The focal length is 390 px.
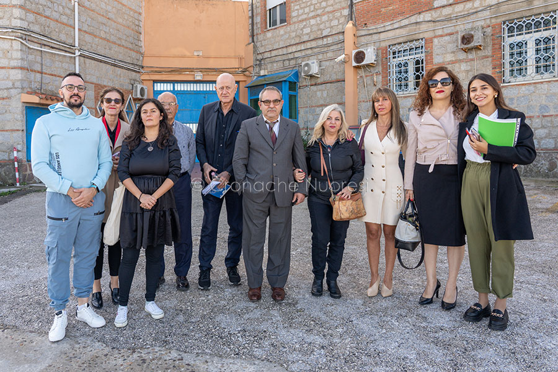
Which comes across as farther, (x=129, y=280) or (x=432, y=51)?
(x=432, y=51)

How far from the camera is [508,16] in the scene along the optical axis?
33.1 feet

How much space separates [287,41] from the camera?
14.6 meters

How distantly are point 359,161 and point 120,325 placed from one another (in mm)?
2550

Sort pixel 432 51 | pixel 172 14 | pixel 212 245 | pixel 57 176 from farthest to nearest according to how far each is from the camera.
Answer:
1. pixel 172 14
2. pixel 432 51
3. pixel 212 245
4. pixel 57 176

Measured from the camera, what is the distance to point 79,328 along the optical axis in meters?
3.13

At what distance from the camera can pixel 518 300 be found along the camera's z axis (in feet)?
11.7

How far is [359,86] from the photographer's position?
12828 millimetres

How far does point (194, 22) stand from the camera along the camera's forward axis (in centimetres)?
1686

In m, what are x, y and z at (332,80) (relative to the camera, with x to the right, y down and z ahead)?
(1.83, -3.62, 13.54)

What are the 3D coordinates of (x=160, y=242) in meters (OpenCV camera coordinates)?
(-1.01, 0.48, 3.34)

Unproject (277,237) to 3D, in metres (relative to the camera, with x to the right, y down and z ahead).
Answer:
(-0.02, 0.50, 3.82)

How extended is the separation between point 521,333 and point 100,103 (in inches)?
165

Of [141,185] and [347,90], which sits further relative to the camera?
[347,90]

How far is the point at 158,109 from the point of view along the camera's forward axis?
3.44 m

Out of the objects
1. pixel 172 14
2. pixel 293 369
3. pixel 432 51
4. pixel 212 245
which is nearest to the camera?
pixel 293 369

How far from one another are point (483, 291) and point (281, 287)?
176cm

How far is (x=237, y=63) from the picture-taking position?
16859mm

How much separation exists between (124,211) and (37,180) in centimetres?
1156

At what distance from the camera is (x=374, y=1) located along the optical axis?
40.6 ft

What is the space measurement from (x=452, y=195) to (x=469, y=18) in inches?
368

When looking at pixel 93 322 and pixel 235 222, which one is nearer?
pixel 93 322

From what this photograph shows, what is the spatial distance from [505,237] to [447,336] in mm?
891
